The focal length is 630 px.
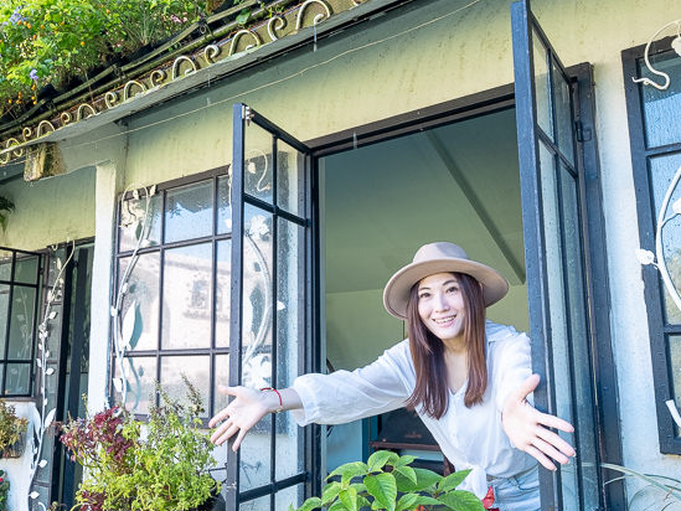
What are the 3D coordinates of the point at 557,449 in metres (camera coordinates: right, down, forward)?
(0.46, 0.41, 1.36)

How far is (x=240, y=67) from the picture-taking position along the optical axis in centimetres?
282

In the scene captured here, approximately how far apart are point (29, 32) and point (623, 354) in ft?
10.1

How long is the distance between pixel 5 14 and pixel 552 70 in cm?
275

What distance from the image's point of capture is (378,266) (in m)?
5.22

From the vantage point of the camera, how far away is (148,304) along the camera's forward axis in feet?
10.9

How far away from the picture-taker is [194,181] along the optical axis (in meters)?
3.21

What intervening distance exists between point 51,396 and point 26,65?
100 inches

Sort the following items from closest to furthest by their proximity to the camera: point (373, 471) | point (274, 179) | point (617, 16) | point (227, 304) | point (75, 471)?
point (373, 471)
point (617, 16)
point (274, 179)
point (227, 304)
point (75, 471)

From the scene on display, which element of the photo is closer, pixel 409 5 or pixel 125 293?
pixel 409 5

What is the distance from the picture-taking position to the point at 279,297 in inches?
103

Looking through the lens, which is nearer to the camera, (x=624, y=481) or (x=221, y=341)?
(x=624, y=481)

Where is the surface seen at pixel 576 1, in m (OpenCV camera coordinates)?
(0.79, -0.86, 2.14)

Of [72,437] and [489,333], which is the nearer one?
[489,333]

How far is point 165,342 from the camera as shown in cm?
319

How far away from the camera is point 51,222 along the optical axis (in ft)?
15.7

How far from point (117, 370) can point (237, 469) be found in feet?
5.21

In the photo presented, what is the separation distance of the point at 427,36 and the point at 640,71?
2.78ft

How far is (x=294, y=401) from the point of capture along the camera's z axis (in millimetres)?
2124

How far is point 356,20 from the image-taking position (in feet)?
8.06

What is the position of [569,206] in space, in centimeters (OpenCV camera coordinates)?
(67, -14, 186)

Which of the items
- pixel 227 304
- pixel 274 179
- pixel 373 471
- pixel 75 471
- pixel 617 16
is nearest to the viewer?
pixel 373 471

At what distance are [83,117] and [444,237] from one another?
9.35ft
